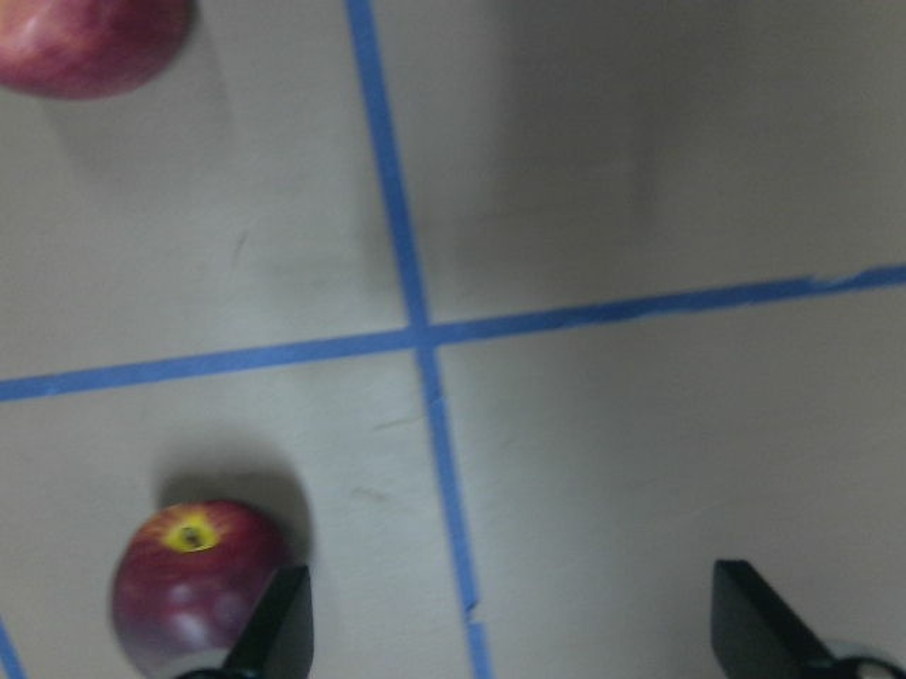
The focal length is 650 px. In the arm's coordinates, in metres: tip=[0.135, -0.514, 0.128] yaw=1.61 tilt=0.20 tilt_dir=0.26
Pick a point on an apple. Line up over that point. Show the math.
Apple: pixel (64, 48)
Where the gripper would land: (472, 391)
Offset right in the image ≈ -0.130 m
Offset up in the image ≈ 0.131 m
Image right, in the arm's axes = (cos(yaw), sin(yaw)) = (cos(1.61), sin(1.61)) = (-0.039, 0.999)
Image up, in the arm's axes = (-sin(yaw), cos(yaw)) = (-0.999, -0.039)
Move = offset right × image right + offset up × image up = -0.130 × (-0.039, 0.999) + 0.131 × (-0.999, -0.039) = (-0.126, -0.135) m
Goal = tip + move = (0.135, -0.514) + (-0.126, -0.135) = (0.009, -0.649) m
Distance to move = √((-0.126)² + (-0.135)²) = 0.185 m
Already lined up (within 0.02 m)? 0.185 ≥ 0.02, so no
